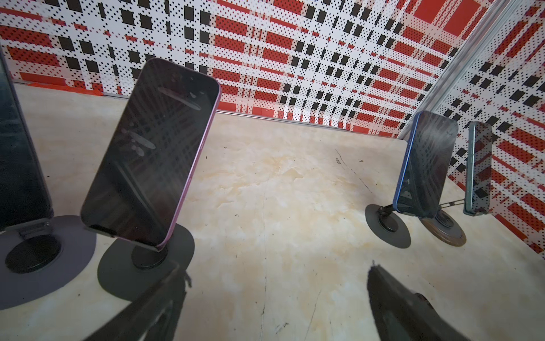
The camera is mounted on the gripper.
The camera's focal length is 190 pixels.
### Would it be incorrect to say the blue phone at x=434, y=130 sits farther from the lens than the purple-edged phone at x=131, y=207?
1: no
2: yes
1

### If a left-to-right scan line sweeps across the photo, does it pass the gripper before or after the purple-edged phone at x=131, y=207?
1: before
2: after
2

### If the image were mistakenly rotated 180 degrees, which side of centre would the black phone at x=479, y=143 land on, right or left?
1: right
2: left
2

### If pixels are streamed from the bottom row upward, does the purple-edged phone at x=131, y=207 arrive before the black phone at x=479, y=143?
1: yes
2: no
1

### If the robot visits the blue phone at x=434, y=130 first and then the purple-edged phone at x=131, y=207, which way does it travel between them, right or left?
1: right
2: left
2

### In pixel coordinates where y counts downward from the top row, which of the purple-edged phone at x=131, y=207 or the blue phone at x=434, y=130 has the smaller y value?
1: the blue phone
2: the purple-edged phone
1

